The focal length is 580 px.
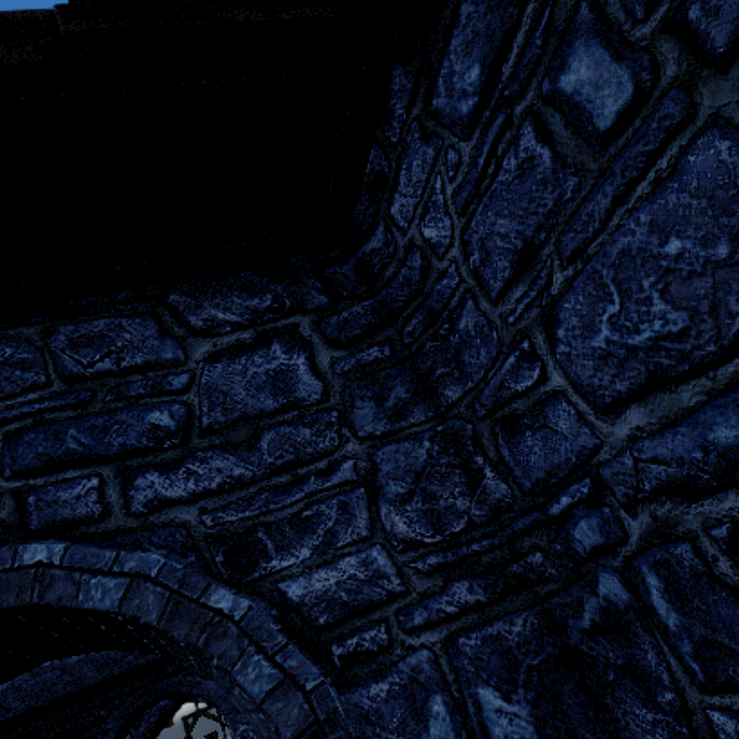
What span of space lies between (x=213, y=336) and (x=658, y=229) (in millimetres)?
2559

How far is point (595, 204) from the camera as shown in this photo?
2.37 metres

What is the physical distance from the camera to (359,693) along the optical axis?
2.80 m

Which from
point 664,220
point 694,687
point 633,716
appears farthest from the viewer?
point 633,716

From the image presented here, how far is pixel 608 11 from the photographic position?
2134 millimetres

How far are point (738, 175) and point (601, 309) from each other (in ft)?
2.31

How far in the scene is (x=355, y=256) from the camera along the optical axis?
164 inches

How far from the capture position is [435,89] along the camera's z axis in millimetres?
3091

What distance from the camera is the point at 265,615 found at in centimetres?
282

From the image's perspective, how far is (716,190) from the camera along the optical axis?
6.39ft

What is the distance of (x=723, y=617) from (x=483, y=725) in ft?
4.20

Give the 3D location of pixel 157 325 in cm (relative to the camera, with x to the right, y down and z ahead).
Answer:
(-137, -28, 363)

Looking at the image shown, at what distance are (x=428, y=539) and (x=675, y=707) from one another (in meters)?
1.35

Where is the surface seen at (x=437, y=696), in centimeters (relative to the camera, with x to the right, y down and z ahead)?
(34, 166, 288)

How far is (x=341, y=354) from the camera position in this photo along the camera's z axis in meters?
3.84

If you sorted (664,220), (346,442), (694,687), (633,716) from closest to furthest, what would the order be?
(664,220), (694,687), (633,716), (346,442)

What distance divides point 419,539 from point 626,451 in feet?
4.19

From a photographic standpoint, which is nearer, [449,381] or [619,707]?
[619,707]

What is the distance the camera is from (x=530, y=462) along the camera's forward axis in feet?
10.3

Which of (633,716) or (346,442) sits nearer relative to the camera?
(633,716)

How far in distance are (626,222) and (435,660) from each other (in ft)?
7.44

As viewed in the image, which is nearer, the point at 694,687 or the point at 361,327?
the point at 694,687

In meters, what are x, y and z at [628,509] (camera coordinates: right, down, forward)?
(1.13, 0.62, 2.60)
